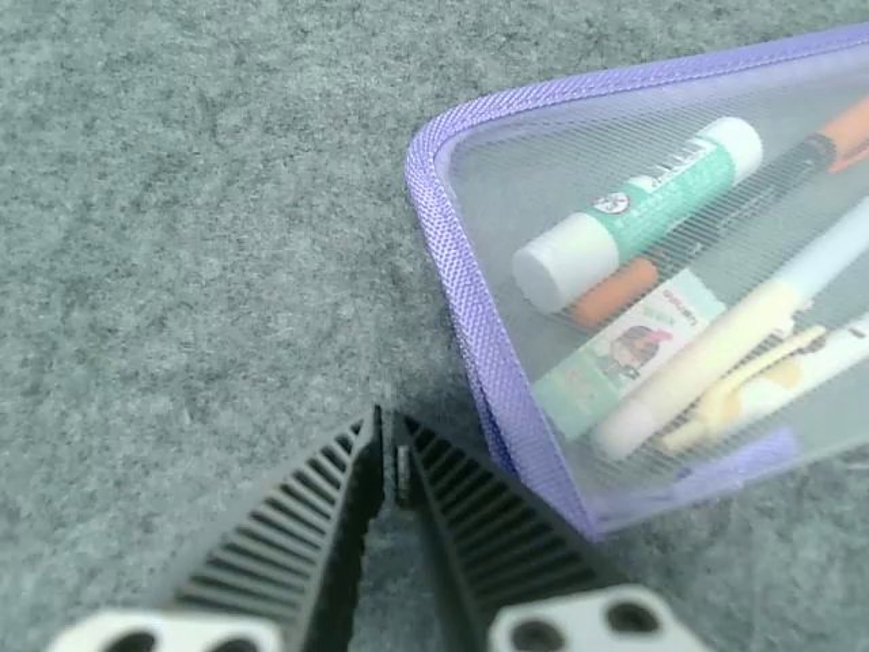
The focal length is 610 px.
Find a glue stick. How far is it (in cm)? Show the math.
Pixel: (637, 209)
Endpoints: (620, 184), (658, 238)
Size in pixels = √((658 - 620)² + (238 - 184)²) = 66 px
Real size ≈ 2.0 cm
Depth = focal length × real size / size in pixels = 610 × 2.0 / 66 = 18.5 cm
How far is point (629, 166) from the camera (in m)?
0.19
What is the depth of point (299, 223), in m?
0.18
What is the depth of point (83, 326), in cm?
16.1
